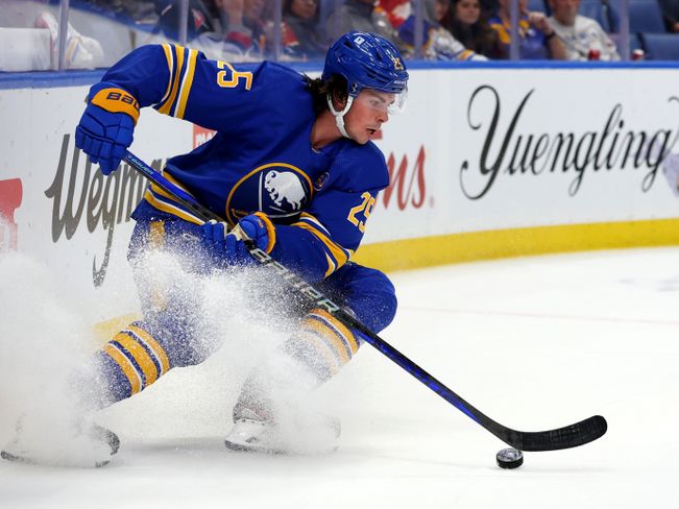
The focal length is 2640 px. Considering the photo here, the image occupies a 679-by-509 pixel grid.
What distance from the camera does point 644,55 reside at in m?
13.7

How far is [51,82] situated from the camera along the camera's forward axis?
7372 millimetres

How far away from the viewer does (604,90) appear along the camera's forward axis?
13079 millimetres

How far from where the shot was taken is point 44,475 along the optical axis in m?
5.08

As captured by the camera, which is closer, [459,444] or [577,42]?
[459,444]

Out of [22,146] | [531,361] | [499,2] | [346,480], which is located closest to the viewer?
[346,480]

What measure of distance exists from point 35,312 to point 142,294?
1.53 feet

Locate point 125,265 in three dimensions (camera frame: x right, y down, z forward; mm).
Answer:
(-664, 34, 8192)

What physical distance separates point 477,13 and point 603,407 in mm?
5777

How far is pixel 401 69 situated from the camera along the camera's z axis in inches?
222

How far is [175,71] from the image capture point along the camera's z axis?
5.57m

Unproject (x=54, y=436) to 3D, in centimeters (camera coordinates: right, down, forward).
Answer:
(-56, 36, 520)

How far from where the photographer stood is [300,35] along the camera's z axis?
11282 mm

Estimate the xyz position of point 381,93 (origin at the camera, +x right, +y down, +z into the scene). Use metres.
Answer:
(0.09, -0.34, 5.61)

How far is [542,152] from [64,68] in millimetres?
5156

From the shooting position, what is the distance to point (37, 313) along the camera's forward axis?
6.13m

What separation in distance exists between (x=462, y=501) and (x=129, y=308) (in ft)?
10.8

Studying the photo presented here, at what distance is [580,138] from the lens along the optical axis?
12976 millimetres

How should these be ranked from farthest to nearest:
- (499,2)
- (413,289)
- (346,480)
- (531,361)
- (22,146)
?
1. (499,2)
2. (413,289)
3. (531,361)
4. (22,146)
5. (346,480)

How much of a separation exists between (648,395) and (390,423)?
3.64 ft

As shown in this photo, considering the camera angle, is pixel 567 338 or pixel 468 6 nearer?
pixel 567 338

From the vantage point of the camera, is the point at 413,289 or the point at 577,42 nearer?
the point at 413,289

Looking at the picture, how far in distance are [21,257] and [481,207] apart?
596cm
